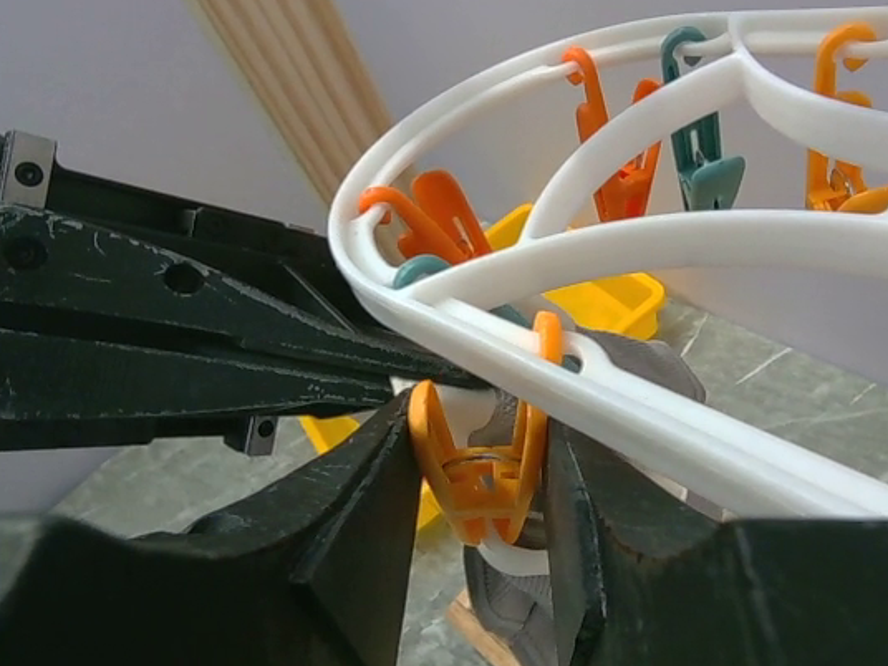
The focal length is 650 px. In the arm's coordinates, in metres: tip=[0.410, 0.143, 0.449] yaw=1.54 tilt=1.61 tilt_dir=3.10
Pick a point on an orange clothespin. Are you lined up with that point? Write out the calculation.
Orange clothespin: at (482, 487)
Going straight down, the gripper lands: below the picture
Gap right in the picture ≈ 0.001 m
Gap up in the picture ≈ -0.020 m (measured in the arm's xy plane; from this camera angle, the point appears above the landing spot)
Picture right, in the arm's axes = (cos(yaw), sin(yaw)) = (cos(1.54), sin(1.54)) = (0.031, 1.000)
Picture up, in the arm's axes = (-sin(yaw), cos(yaw)) = (-1.000, 0.031)
Move = gap right × picture right + gap up × picture up = 0.001 × (0.031, 1.000) + (-0.020) × (-1.000, 0.031) = (0.020, 0.000) m
Goal = tip + move = (0.410, 0.143) + (0.020, 0.000) = (0.430, 0.143) m
Distance to move = √(0.020² + 0.000²) = 0.02000 m
Lined up (within 0.02 m)? 0.02000 ≥ 0.02, so no
